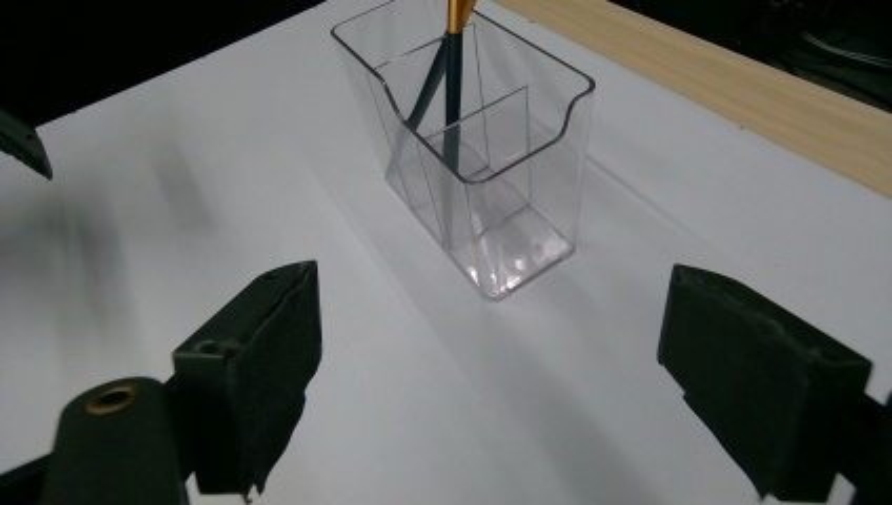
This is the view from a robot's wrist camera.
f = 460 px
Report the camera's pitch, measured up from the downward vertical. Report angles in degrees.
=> about 38 deg
